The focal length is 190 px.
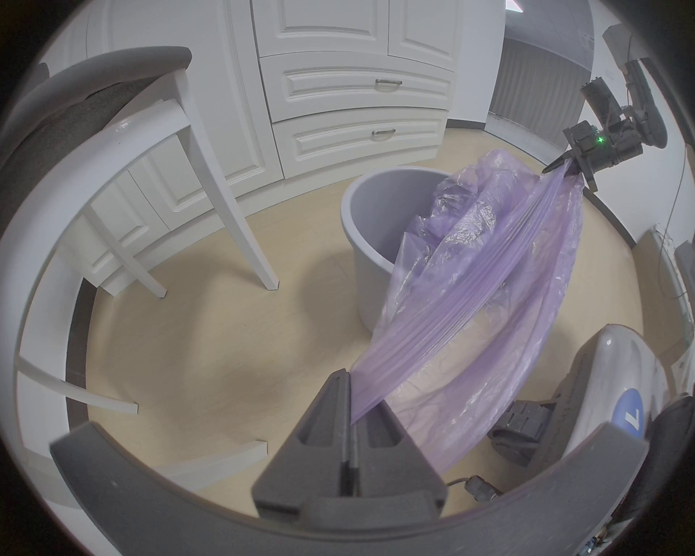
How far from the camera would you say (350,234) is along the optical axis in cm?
16.8

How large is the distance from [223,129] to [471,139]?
1795 mm

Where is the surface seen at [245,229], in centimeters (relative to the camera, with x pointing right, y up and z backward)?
(-16.7, 8.1, -27.8)

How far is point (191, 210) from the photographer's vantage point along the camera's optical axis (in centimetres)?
44.1

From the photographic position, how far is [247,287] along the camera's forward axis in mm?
423

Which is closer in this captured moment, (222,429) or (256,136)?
(222,429)

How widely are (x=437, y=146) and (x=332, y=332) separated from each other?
1010 mm

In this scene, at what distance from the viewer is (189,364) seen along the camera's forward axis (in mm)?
313

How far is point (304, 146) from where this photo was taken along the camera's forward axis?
500 mm

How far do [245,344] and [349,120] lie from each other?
27.58 inches

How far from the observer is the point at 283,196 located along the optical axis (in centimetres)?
60.2

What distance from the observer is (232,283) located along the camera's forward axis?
1.413ft

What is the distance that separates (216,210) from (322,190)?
484 mm

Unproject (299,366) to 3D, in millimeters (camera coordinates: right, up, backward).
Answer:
(-89, -161, -321)

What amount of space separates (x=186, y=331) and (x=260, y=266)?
26.3 cm

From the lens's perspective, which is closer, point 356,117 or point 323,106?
point 323,106

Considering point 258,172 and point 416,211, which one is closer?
point 416,211

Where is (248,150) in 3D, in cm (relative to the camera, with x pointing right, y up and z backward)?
(-27.7, 35.8, -42.2)

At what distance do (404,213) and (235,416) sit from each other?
47.7 centimetres

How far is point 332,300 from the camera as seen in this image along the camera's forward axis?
0.397 metres

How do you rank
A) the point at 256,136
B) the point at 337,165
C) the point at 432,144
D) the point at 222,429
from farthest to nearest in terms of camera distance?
the point at 432,144
the point at 337,165
the point at 256,136
the point at 222,429

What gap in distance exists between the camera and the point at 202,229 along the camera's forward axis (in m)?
0.511

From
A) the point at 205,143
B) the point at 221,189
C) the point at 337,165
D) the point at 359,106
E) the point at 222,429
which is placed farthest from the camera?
the point at 337,165
